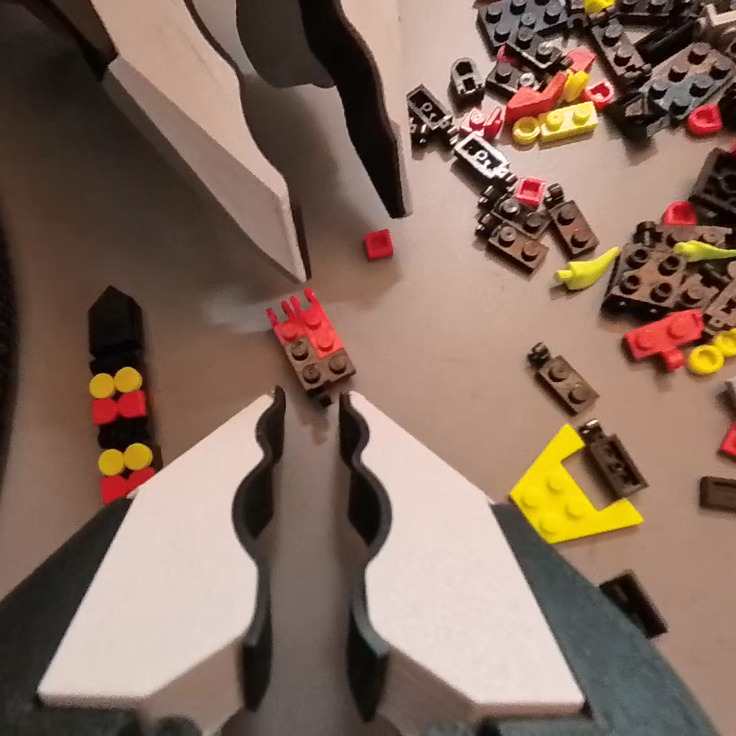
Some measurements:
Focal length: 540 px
Question: What's the z-distance of the sub-assembly at (313, 350) from the camera?
(A) 0.087 metres
(B) 0.161 metres
(C) 0.556 metres
(D) 0.299 metres
Answer: B

Question: Report the depth value at the loose red tile at (378, 244).
(A) 0.177 metres
(B) 0.248 metres
Answer: A

Question: Pick the farther one: the spot at (665, 616) or the spot at (724, 367).
(A) the spot at (724, 367)
(B) the spot at (665, 616)
Answer: A

Question: closer to camera: the spot at (66, 242) or the spot at (558, 684)?
(A) the spot at (558, 684)
(B) the spot at (66, 242)
Answer: A

Question: Estimate depth: the spot at (602, 292).
(A) 0.170 metres
(B) 0.348 metres
Answer: A

Question: What's the camera's distance to the spot at (722, 270)?
(A) 0.087 metres
(B) 0.167 metres
(C) 0.023 metres
(D) 0.045 metres
Answer: B

Question: How far is the spot at (437, 415) from where the picture was taken?
(A) 0.160 metres
(B) 0.083 metres
Answer: A

Question: Give an estimate of the distance between the sub-assembly at (313, 350) and the loose red tile at (378, 244).
(A) 0.086 metres
(B) 0.041 metres
Answer: B

